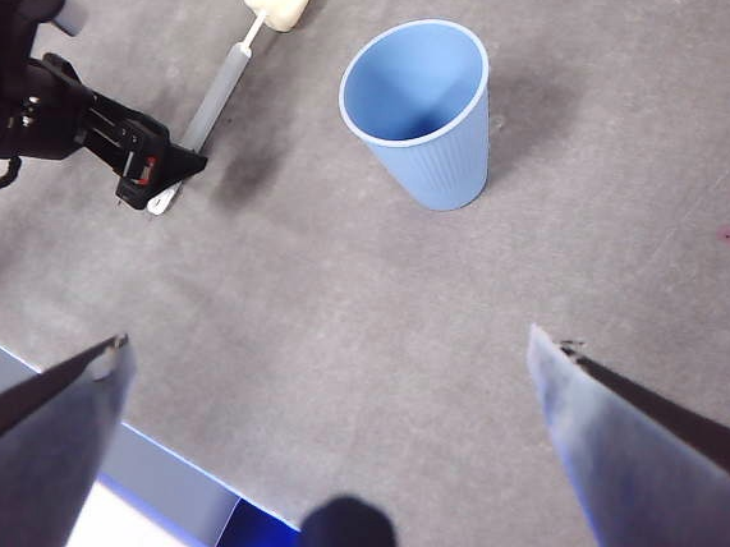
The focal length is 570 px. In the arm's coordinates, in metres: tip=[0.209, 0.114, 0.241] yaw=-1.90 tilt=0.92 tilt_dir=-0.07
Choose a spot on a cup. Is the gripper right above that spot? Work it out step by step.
Cup: at (413, 100)
Spot straight below the gripper: (463, 473)
Error right in the picture ≈ -0.003 m
Error up in the picture ≈ 0.220 m
Picture right, in the arm's axes = (cos(yaw), sin(yaw)) = (cos(-1.90), sin(-1.90)) = (-0.323, -0.946)
Picture up, in the arm's axes = (-sin(yaw), cos(yaw)) = (0.946, -0.323)
Move = error right × picture right + error up × picture up = -0.003 × (-0.323, -0.946) + 0.220 × (0.946, -0.323) = (0.209, -0.068) m
Target = tip + move = (0.209, 0.114) + (0.209, -0.068) = (0.418, 0.046) m
Length of the move = √(0.209² + (-0.068)²) = 0.220 m
Lined up (within 0.02 m)? 0.220 ≥ 0.02, so no
